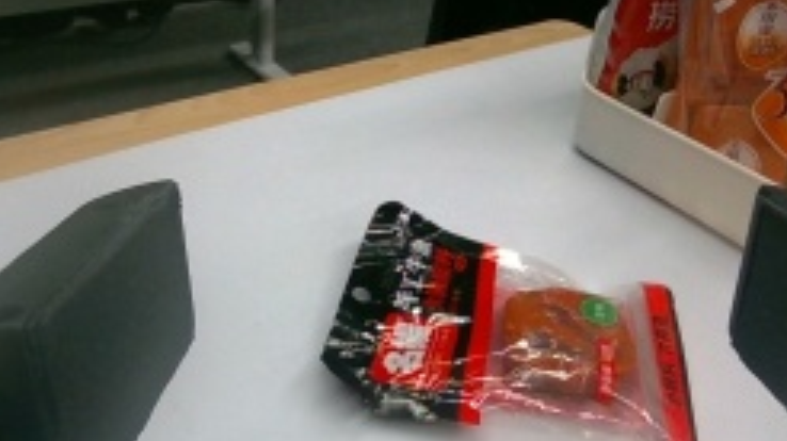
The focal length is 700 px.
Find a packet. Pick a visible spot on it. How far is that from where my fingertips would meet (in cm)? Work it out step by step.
Where the fingertips would meet: pixel (449, 220), depth ≈ 10.8 cm
Packet: pixel (471, 337), depth ≈ 30.0 cm
Ahead = object depth - fingertip depth = 30.0 - 10.8 = 19.2 cm
Right of the fingertips ≈ 1.8 cm
Down from the fingertips ≈ 4.2 cm
Total distance = sqrt(ahead^2 + right^2 + down^2) = sqrt(19.2^2 + 1.8^2 + 4.2^2) = 19.7 cm
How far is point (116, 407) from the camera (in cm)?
7.8
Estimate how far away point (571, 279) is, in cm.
35.7
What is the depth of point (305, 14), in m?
2.369
